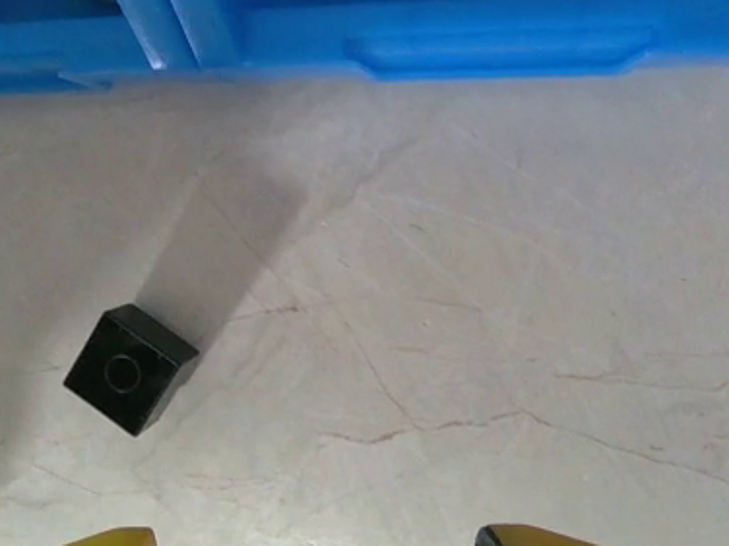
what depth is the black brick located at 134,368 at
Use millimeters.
248 mm.

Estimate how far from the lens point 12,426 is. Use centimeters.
28.1 cm, roughly.

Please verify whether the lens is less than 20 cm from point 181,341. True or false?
false

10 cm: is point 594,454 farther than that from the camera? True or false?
true

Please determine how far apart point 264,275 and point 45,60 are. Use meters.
About 0.098 m apart.

